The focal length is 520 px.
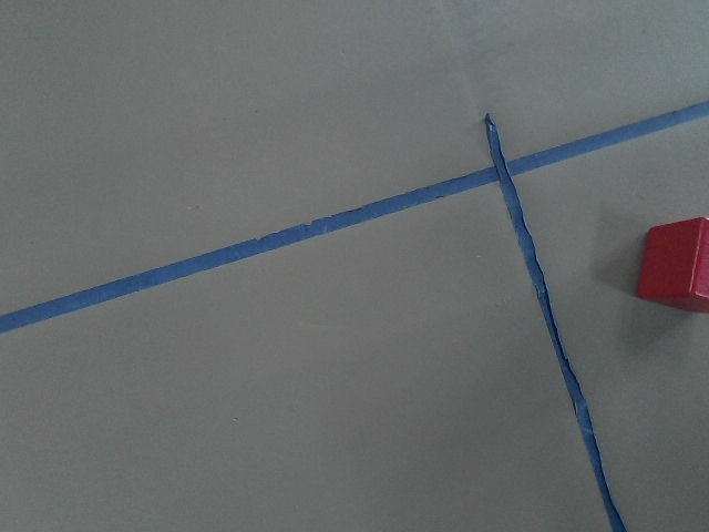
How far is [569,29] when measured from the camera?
1.178ft

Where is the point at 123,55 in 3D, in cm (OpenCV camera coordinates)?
(-14.4, -13.2, 32.0)

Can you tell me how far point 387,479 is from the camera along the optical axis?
0.326m

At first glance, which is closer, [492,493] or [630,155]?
[492,493]

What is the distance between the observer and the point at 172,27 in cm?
32.4

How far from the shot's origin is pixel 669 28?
1.211ft

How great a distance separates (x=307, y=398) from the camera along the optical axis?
322 millimetres

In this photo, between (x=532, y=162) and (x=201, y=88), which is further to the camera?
(x=532, y=162)

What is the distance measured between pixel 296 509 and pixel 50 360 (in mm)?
173

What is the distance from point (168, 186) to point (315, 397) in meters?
0.159

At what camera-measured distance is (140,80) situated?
0.320m

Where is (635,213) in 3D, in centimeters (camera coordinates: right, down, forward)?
(19.4, -3.9, 35.7)

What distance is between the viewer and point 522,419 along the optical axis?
0.338m

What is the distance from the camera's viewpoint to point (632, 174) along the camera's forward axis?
1.177ft

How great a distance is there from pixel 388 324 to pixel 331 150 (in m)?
0.118

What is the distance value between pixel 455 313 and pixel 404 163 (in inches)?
4.08

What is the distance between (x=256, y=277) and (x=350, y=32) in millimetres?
172

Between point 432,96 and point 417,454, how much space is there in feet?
0.767

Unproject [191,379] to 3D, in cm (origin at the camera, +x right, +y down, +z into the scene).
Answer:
(-10.0, 6.7, 31.4)

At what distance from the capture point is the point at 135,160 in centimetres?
31.7

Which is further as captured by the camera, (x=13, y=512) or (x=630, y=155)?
(x=630, y=155)
